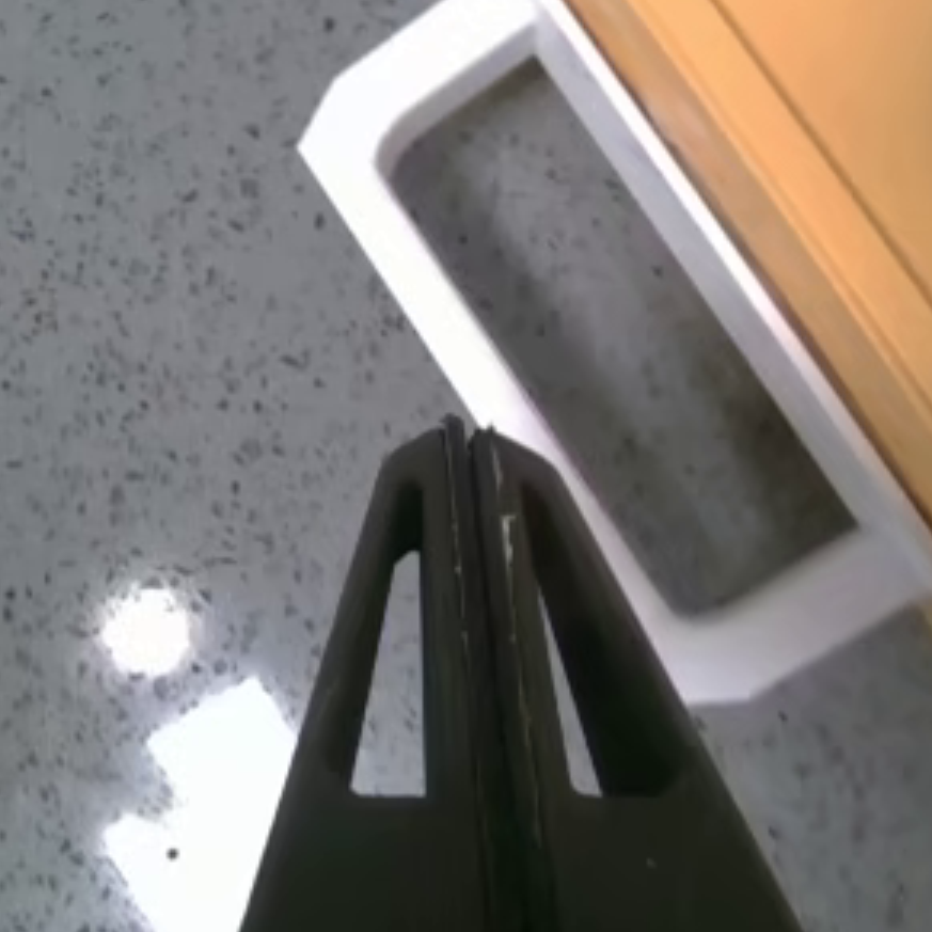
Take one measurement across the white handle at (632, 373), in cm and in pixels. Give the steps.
Physical span ≈ 14.4 cm
Opposite edges: (396, 36), (828, 652)
Span in pixels = √((828 − 396)² + (652 − 36)²) = 752 px
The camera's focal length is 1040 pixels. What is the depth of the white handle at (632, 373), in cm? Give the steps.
Distance = focal length × physical span / span in pixels = 1040 × 14.4 / 752 = 19.9 cm
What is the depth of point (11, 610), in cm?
26.3
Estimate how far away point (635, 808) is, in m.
0.07
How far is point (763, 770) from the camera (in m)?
0.23
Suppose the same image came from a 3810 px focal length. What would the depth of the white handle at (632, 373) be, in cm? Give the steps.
Distance = focal length × physical span / span in pixels = 3810 × 14.4 / 752 = 73.0 cm
